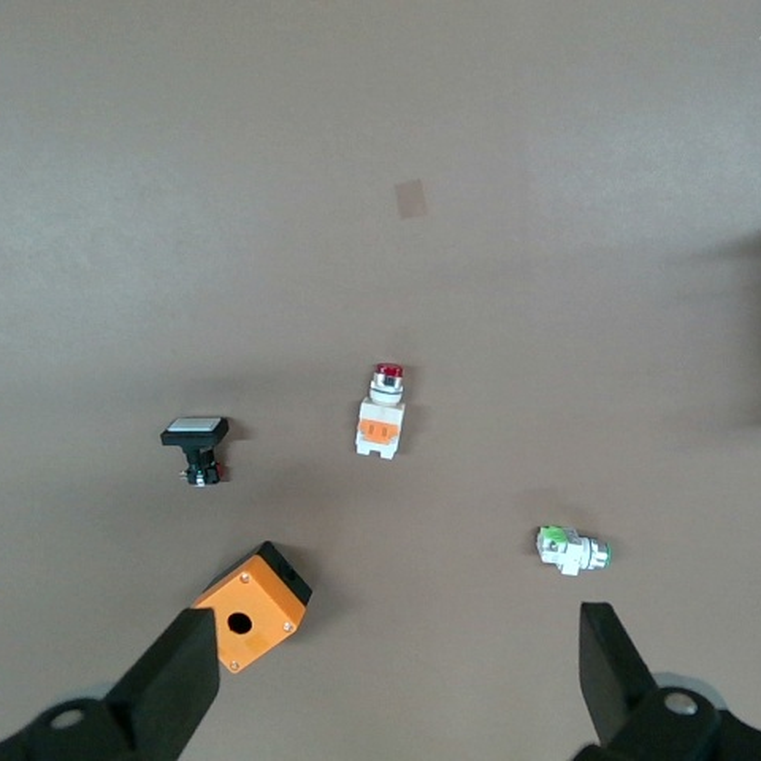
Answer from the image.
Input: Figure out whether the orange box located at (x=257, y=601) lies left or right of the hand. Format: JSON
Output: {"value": "left"}
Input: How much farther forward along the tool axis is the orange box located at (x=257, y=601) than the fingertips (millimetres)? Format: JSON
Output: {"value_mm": 357}
